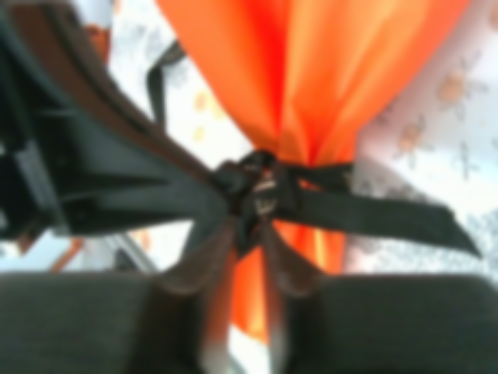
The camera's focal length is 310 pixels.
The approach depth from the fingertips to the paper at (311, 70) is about 73 millimeters.
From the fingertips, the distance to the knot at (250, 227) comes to 7 millimeters.
